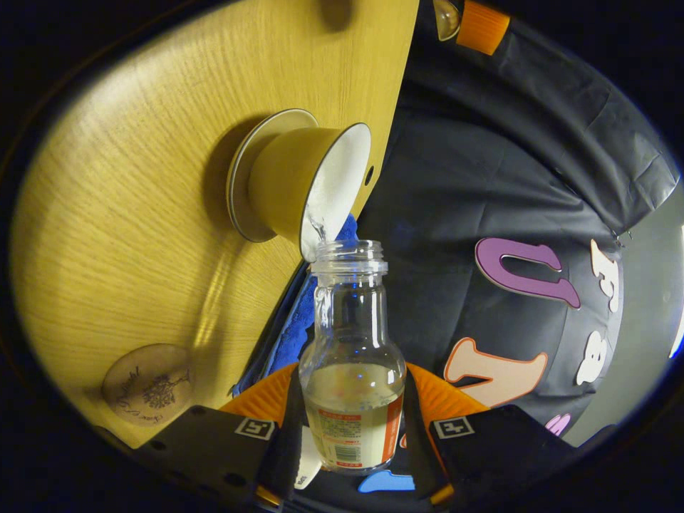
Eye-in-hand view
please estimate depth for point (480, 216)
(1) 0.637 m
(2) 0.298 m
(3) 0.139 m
1
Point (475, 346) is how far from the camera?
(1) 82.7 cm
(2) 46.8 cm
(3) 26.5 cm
2
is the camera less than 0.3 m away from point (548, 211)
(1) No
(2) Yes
1
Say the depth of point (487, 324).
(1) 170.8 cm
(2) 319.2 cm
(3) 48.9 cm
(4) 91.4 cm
3
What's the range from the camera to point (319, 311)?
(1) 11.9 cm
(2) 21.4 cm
1
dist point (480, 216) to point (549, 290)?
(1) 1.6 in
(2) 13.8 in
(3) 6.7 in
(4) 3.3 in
2
